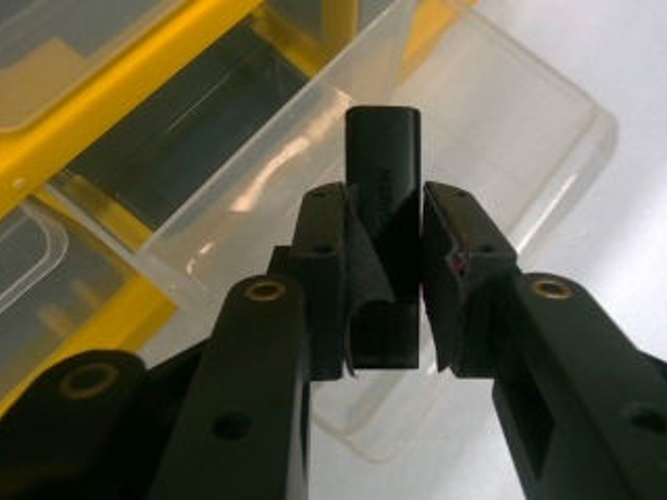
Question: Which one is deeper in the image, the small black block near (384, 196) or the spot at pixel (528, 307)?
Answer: The small black block near (384, 196)

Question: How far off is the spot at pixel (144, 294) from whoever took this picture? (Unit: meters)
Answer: 0.186 m

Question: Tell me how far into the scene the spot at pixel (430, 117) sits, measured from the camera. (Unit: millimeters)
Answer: 240 mm

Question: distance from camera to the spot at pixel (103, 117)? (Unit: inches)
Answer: 4.3 in

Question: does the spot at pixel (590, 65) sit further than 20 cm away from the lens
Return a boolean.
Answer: True

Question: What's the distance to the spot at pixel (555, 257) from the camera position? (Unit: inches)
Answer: 8.7 in

